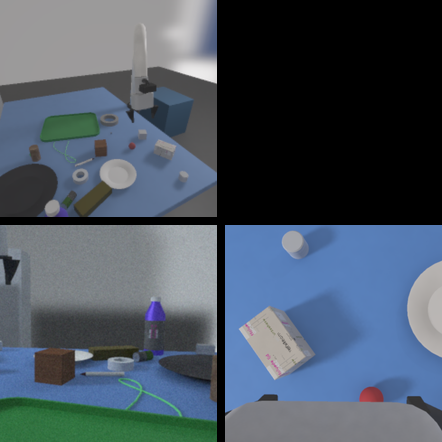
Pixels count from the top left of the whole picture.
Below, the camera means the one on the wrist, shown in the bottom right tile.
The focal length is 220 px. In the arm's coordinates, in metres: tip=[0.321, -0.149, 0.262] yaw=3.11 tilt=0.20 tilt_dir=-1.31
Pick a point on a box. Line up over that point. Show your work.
Box: at (276, 342)
Going straight down, the gripper lands at: (359, 368)
Gap right in the picture ≈ -0.102 m
Gap up in the picture ≈ 0.037 m
Picture right, in the arm's axes = (cos(yaw), sin(yaw)) = (cos(3.11), sin(3.11)) = (-1.000, 0.032)
Picture up, in the arm's axes = (-sin(yaw), cos(yaw)) = (-0.032, -1.000)
Move = gap right · picture right + gap up · picture up = -0.102 · (-1.000, 0.032) + 0.037 · (-0.032, -1.000) = (0.101, -0.040) m
Target = tip + move = (0.321, -0.149) + (0.101, -0.040) = (0.422, -0.189) m
Distance to move = √(0.101² + (-0.040)²) = 0.109 m
Lined up before the move (within 0.02 m)? 0.109 ≥ 0.02, so no
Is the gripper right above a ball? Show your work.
Ball: at (371, 395)
Going straight down, the gripper lands at: (359, 368)
Gap right in the picture ≈ 0.018 m
Gap up in the picture ≈ -0.030 m
Picture right, in the arm's axes = (cos(yaw), sin(yaw)) = (cos(3.11), sin(3.11)) = (-1.000, 0.032)
Picture up, in the arm's axes = (-sin(yaw), cos(yaw)) = (-0.032, -1.000)
Move = gap right · picture right + gap up · picture up = 0.018 · (-1.000, 0.032) + (-0.030) · (-0.032, -1.000) = (-0.017, 0.031) m
Target = tip + move = (0.321, -0.149) + (-0.017, 0.031) = (0.304, -0.118) m
Distance to move = √((-0.017)² + 0.031²) = 0.035 m
Lined up (within 0.02 m)? 0.035 ≥ 0.02, so no
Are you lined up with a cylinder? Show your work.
Cylinder: at (295, 245)
Going straight down, the gripper lands at: (359, 368)
Gap right in the picture ≈ -0.090 m
Gap up in the picture ≈ 0.171 m
Picture right, in the arm's axes = (cos(yaw), sin(yaw)) = (cos(3.11), sin(3.11)) = (-1.000, 0.032)
Picture up, in the arm's axes = (-sin(yaw), cos(yaw)) = (-0.032, -1.000)
Move = gap right · picture right + gap up · picture up = -0.090 · (-1.000, 0.032) + 0.171 · (-0.032, -1.000) = (0.085, -0.174) m
Target = tip + move = (0.321, -0.149) + (0.085, -0.174) = (0.406, -0.323) m
Distance to move = √(0.085² + (-0.174)²) = 0.194 m
Lined up (within 0.02 m)? 0.194 ≥ 0.02, so no
